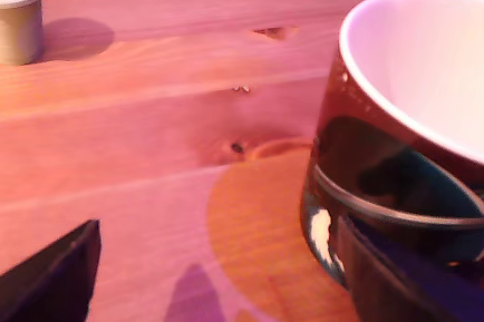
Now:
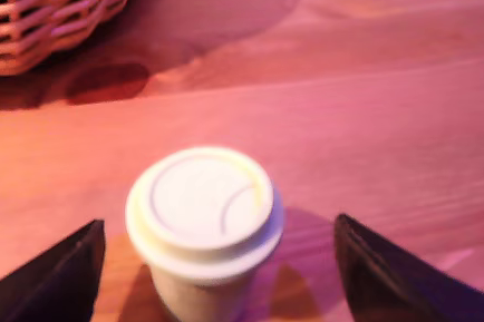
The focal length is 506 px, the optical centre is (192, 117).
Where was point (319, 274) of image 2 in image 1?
[88, 45]
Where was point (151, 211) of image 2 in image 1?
out of view
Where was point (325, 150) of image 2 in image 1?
out of view
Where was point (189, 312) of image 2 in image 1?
[0, 46]
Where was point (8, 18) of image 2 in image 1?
out of view
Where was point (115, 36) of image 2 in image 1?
out of view
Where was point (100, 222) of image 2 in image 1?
on the gripper
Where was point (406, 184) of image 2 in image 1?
[156, 9]
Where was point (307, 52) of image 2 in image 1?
out of view
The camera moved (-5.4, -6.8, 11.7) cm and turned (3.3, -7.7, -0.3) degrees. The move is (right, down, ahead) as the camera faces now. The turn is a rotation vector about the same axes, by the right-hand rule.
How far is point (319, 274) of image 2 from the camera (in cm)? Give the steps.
In image 1: (88, 45)
Lens distortion: small
With the camera's turn undone = (88, 45) rotated by (-3.3, 7.7, 0.3) degrees = (158, 75)
Disparity in y = 75 - 274 = -199 px
Pixels from centre = 75 - 117 = -42 px
Depth = (focal length * move down - pixels from centre * move ahead) / disparity = (506 * (-6.8) - (-42) * 11.7) / (-199) = (-3440.8 - (-491.4)) / (-199) = -2949.4 / (-199) = 14.8 cm
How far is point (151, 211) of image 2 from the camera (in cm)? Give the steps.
In image 1: out of view, so can't triangulate
Estimated depth: about 11.1 cm
